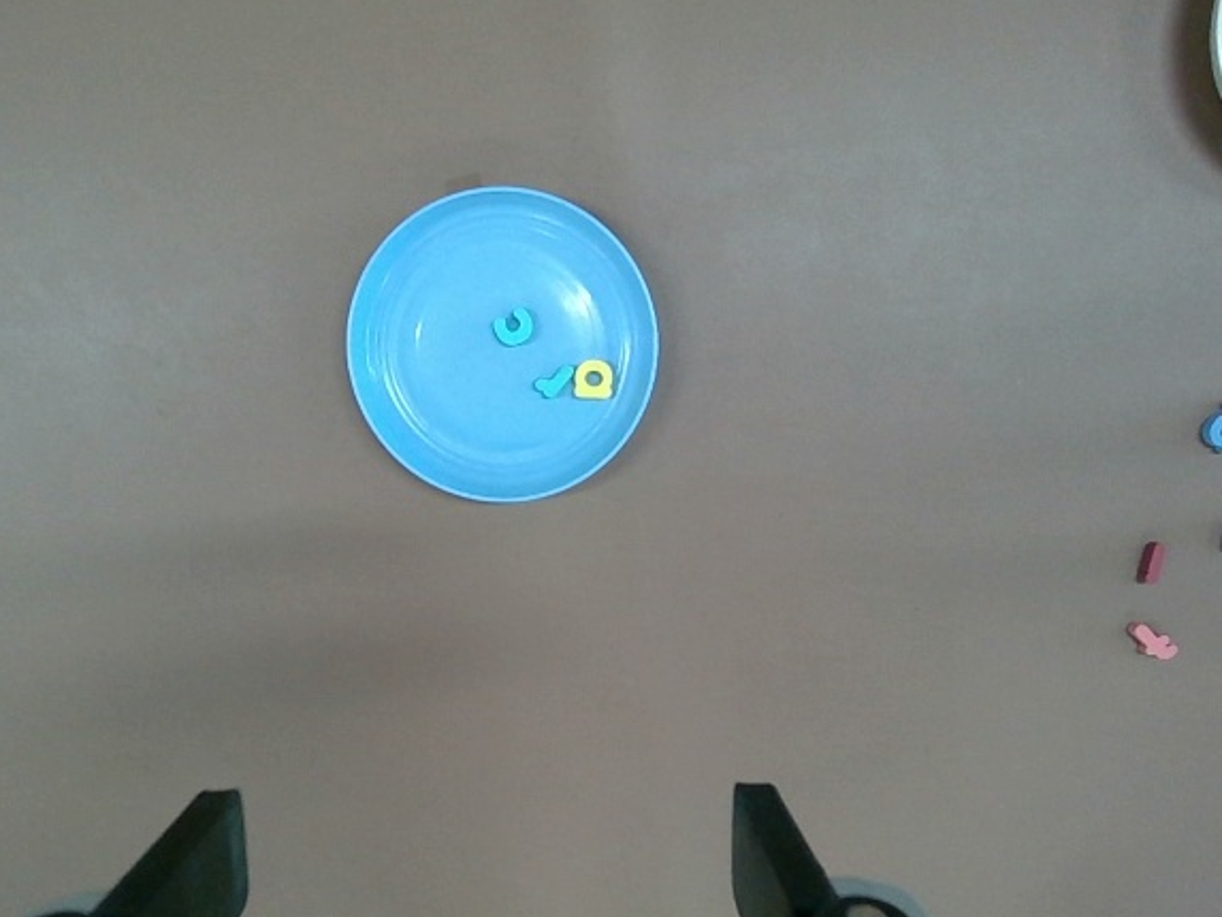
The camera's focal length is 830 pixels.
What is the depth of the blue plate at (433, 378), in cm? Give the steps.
True span: about 19.8 cm
Edge pixels: (503, 188), (503, 502)
Span in the image = 502 - 188 = 314 px
Depth = focal length * true span / span in the image = 830 * 19.8 / 314 = 52.3 cm
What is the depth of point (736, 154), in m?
0.52
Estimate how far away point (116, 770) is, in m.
0.61
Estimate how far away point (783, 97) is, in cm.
51.7
